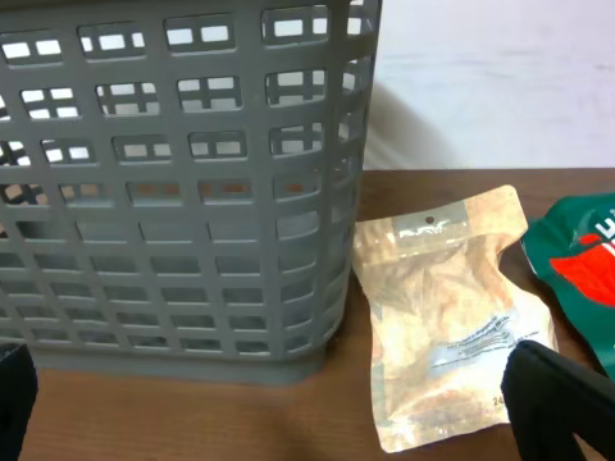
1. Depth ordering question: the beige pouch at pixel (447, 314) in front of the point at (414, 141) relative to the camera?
yes
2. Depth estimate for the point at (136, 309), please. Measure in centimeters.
about 24.4cm
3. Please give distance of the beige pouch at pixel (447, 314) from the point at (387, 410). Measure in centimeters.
about 8.5cm
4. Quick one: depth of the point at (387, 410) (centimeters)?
about 26.8cm
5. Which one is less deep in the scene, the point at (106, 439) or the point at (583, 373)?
the point at (583, 373)
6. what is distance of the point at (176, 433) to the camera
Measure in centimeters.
about 26.6cm
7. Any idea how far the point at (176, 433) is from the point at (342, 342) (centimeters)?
about 13.8cm
